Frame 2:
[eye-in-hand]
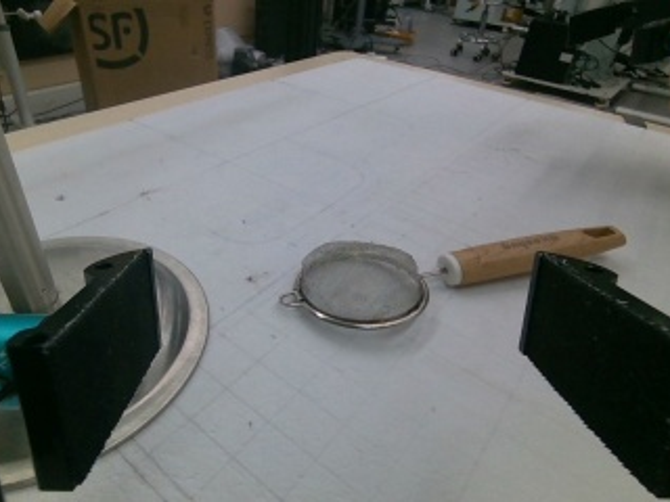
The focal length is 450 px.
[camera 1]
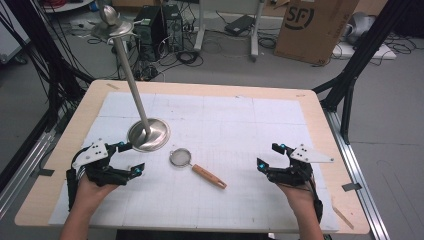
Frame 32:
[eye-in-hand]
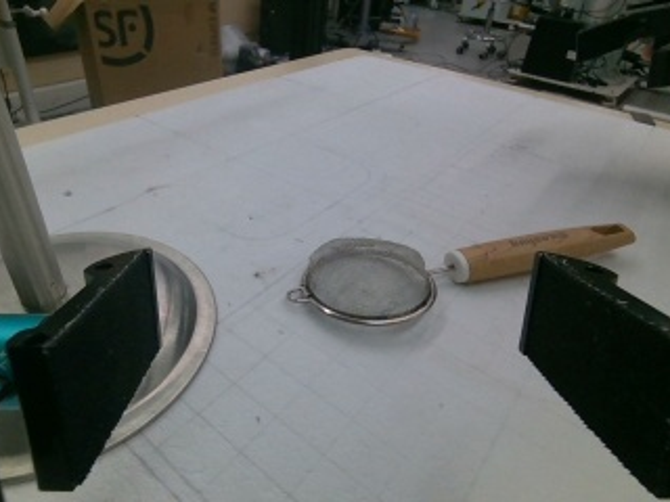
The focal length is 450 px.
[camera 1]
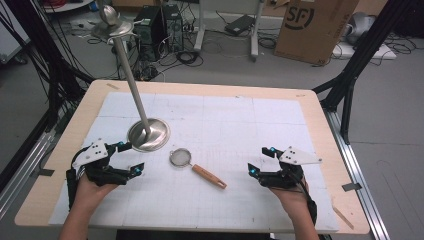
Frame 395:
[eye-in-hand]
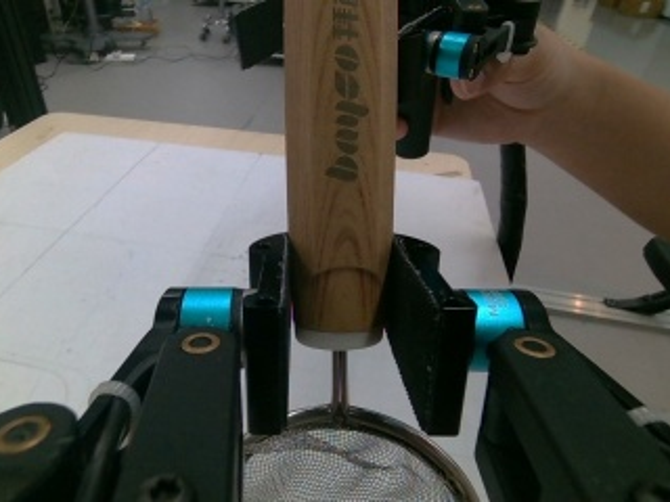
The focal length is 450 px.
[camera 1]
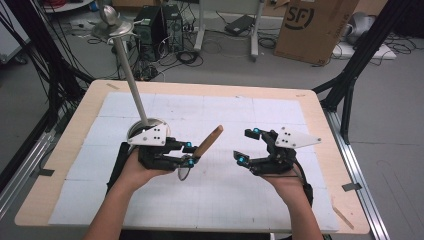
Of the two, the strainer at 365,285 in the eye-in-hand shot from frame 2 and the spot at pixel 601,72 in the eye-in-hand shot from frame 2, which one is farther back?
spot at pixel 601,72 in the eye-in-hand shot from frame 2
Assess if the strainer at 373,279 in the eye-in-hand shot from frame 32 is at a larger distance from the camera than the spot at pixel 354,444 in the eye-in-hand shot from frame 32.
yep
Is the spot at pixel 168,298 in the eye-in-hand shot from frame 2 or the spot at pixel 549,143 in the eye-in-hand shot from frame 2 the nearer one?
spot at pixel 168,298 in the eye-in-hand shot from frame 2
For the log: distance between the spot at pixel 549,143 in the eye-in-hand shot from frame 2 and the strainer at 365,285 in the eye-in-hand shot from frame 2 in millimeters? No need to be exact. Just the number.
317
